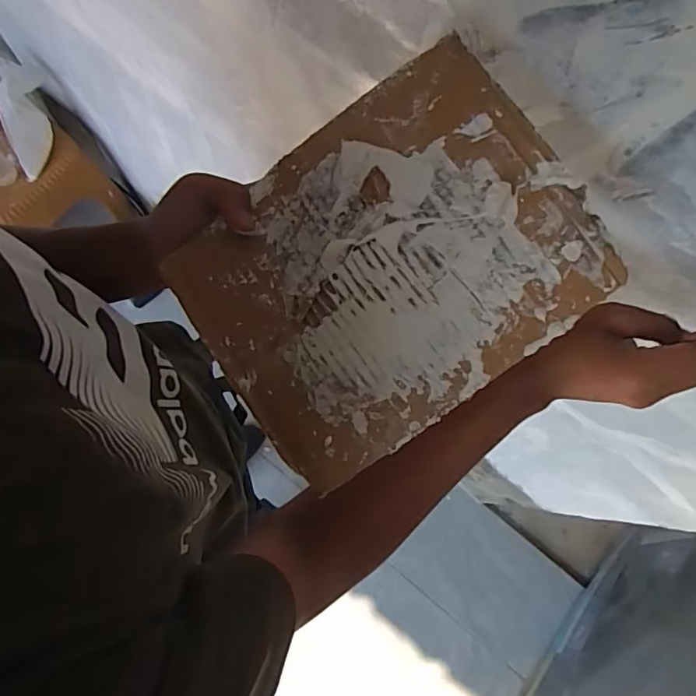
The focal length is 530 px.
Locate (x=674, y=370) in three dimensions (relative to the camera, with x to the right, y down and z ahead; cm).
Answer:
(20.1, 1.4, 32.4)

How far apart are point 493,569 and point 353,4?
1.423 meters

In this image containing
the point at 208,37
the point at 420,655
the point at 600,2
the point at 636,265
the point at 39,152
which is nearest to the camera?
the point at 600,2

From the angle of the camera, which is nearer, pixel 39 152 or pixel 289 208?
pixel 289 208

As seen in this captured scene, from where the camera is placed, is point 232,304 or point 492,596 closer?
point 232,304

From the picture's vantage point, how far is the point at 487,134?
323 mm

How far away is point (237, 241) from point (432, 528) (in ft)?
4.258

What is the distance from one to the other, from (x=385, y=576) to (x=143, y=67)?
1280 mm

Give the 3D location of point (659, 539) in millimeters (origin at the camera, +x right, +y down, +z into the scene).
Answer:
(763, 469, 1289)

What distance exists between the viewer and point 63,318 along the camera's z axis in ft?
0.991

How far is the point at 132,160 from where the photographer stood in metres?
1.143

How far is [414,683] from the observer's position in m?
1.358

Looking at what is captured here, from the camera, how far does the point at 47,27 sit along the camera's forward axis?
0.881 metres

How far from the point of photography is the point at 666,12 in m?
0.280

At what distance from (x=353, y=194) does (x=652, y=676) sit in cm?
116.5

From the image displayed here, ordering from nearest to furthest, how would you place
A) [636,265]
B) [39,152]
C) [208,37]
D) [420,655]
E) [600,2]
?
1. [600,2]
2. [636,265]
3. [208,37]
4. [39,152]
5. [420,655]

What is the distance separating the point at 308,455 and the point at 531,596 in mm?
1370

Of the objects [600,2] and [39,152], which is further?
[39,152]

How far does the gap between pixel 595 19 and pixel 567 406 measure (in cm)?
48.9

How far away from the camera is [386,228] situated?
322mm

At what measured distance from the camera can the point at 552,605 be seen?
1.433m

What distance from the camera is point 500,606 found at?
1432 mm

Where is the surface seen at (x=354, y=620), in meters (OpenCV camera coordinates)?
(0.017, 0.715, 1.380)
